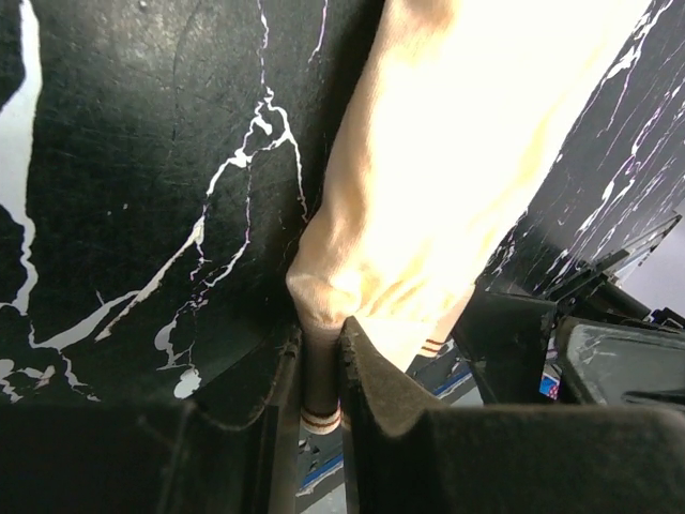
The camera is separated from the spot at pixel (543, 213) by 260 mm.
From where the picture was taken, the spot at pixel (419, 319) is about 161 mm away.
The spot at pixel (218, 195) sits 100 mm from the camera.
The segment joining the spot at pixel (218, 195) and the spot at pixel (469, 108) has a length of 65 mm.
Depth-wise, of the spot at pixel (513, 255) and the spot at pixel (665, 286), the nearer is the spot at pixel (513, 255).
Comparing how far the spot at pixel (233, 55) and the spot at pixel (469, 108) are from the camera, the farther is the spot at pixel (469, 108).
